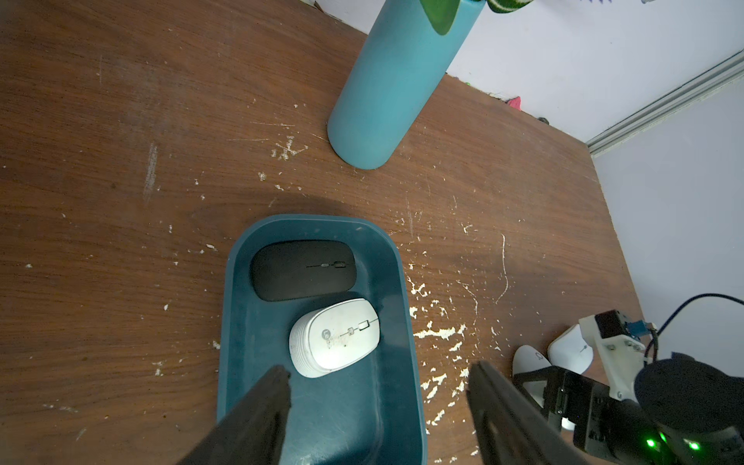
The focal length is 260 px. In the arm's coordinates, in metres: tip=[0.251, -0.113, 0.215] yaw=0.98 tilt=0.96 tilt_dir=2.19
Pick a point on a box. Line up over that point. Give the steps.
Box: pixel (234, 321)
Spot straight below the gripper: (284, 358)
Gap right in the picture ≈ -0.051 m
Gap up in the picture ≈ 0.027 m
Picture right, in the arm's axes = (cos(yaw), sin(yaw)) = (cos(0.98), sin(0.98)) = (0.557, 0.830)
Picture up, in the arm's axes = (-sin(yaw), cos(yaw)) = (-0.830, 0.557)
Move = gap right × picture right + gap up × picture up = -0.051 × (0.557, 0.830) + 0.027 × (-0.830, 0.557) = (-0.051, -0.027) m
New position = tip + move = (0.251, -0.113) + (-0.051, -0.027) = (0.200, -0.140) m
Distance to move = √((-0.051)² + (-0.027)²) = 0.058 m
Lined up to begin with (within 0.02 m)? 0.058 ≥ 0.02, so no
